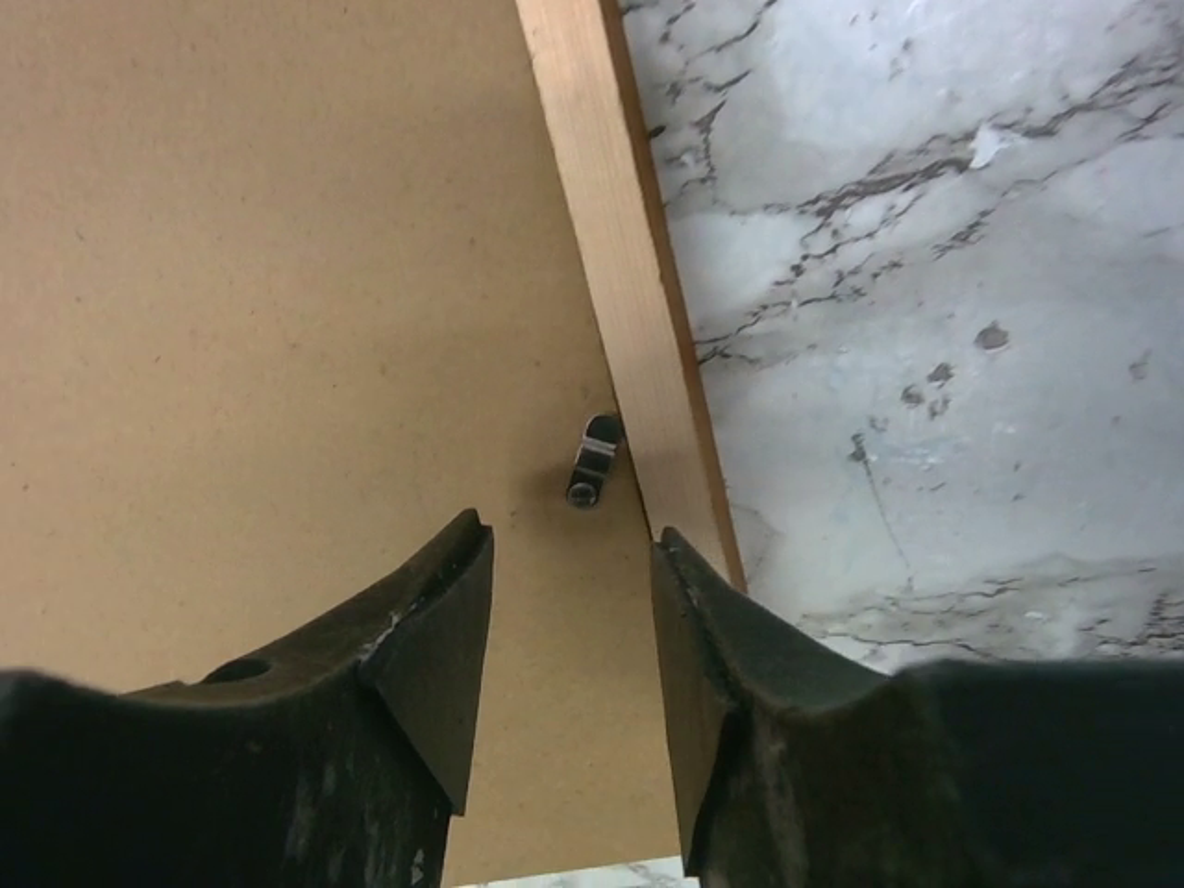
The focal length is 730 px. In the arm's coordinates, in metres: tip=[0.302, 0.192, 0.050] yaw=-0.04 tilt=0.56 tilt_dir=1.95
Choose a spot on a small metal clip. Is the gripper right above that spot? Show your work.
Small metal clip: at (602, 433)
Where the gripper would land: (592, 506)
Error right in the picture ≈ 0.002 m
Error up in the picture ≈ 0.018 m
Picture right, in the arm's axes = (cos(yaw), sin(yaw)) = (cos(-0.04), sin(-0.04)) = (0.999, -0.040)
Picture up, in the arm's axes = (-sin(yaw), cos(yaw)) = (0.040, 0.999)
Move = error right × picture right + error up × picture up = 0.002 × (0.999, -0.040) + 0.018 × (0.040, 0.999) = (0.003, 0.018) m
Goal = tip + move = (0.302, 0.192) + (0.003, 0.018) = (0.305, 0.210) m
Distance to move = √(0.003² + 0.018²) = 0.018 m
Lined up (within 0.02 m)? 0.018 < 0.02, so yes
